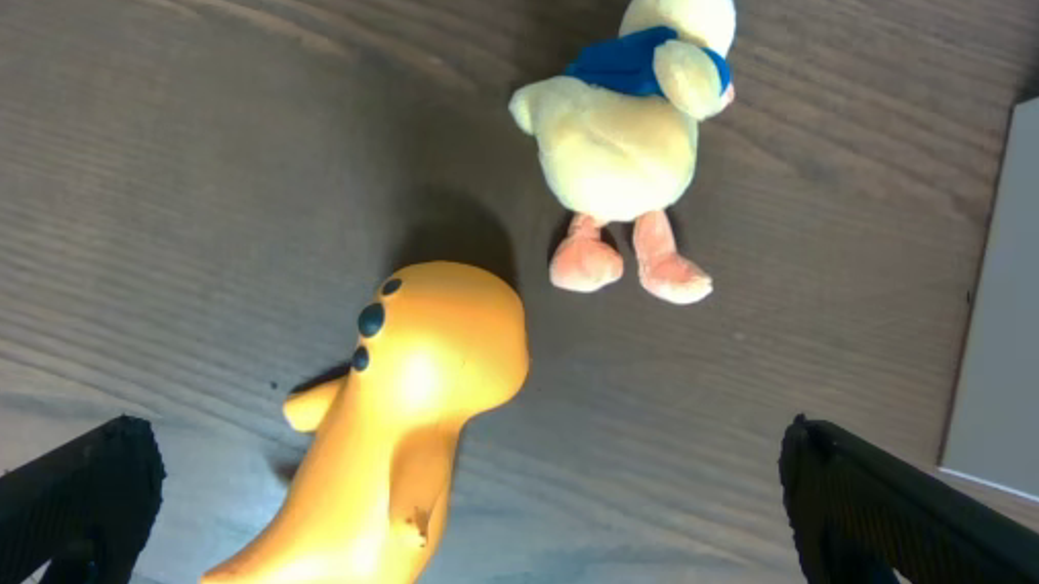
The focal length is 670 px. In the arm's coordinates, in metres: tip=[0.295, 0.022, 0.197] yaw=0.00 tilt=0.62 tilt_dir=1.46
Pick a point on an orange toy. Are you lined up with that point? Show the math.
Orange toy: pixel (439, 363)
Where the gripper would land if it went straight down: (431, 378)
Gap right in the picture ≈ 0.002 m
Gap up in the picture ≈ 0.005 m
Picture right, in the arm's axes = (cos(yaw), sin(yaw)) = (cos(0.00), sin(0.00)) = (1.000, 0.000)
Picture up, in the arm's axes = (-sin(yaw), cos(yaw)) = (0.000, 1.000)
Move = gap right × picture right + gap up × picture up = 0.002 × (1.000, 0.000) + 0.005 × (0.000, 1.000) = (0.002, 0.005) m
Goal = tip + move = (0.295, 0.022) + (0.002, 0.005) = (0.297, 0.027) m
Distance to move = √(0.002² + 0.005²) = 0.005 m
Lined up (within 0.02 m)? 0.005 < 0.02, so yes
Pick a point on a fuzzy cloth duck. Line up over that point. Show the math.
Fuzzy cloth duck: pixel (611, 115)
Where the gripper would land if it went straight down: (431, 378)
Gap right in the picture ≈ 0.067 m
Gap up in the picture ≈ 0.099 m
Picture right, in the arm's axes = (cos(yaw), sin(yaw)) = (cos(0.00), sin(0.00)) = (1.000, 0.000)
Picture up, in the arm's axes = (-sin(yaw), cos(yaw)) = (0.000, 1.000)
Move = gap right × picture right + gap up × picture up = 0.067 × (1.000, 0.000) + 0.099 × (0.000, 1.000) = (0.067, 0.099) m
Goal = tip + move = (0.295, 0.022) + (0.067, 0.099) = (0.362, 0.121) m
Distance to move = √(0.067² + 0.099²) = 0.120 m
Lined up before moving (within 0.02 m)? 0.120 ≥ 0.02, so no
